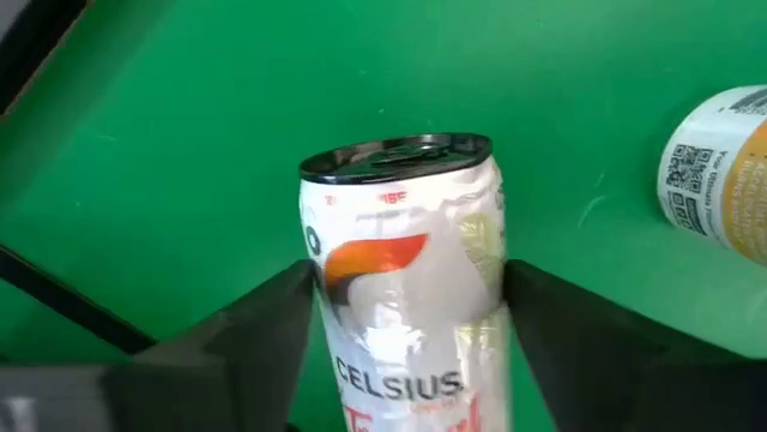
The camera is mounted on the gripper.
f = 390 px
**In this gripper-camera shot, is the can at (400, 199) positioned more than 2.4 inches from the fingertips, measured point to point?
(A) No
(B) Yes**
A

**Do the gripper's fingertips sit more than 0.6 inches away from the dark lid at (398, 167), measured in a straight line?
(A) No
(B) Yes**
B

